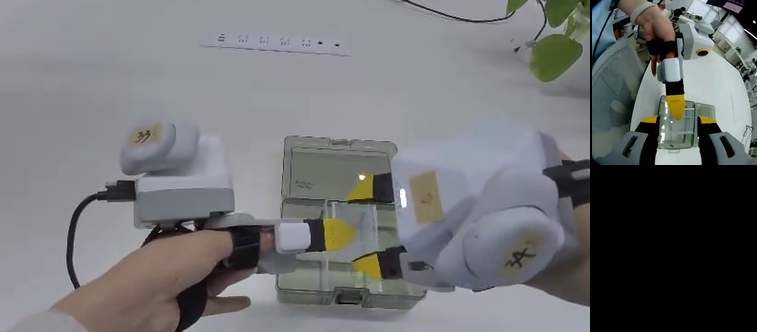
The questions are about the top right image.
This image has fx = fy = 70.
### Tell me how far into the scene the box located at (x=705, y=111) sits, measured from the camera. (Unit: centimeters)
The distance from the camera to the box located at (x=705, y=111) is 25cm.

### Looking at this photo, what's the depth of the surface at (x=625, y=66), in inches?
The surface at (x=625, y=66) appears at a camera distance of 7in.

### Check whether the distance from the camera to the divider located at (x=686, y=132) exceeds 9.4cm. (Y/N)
Y

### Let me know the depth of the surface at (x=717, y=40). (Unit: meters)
From the viewpoint of this photo, the surface at (x=717, y=40) is 3.54m away.

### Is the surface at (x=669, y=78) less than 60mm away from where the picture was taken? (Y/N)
N

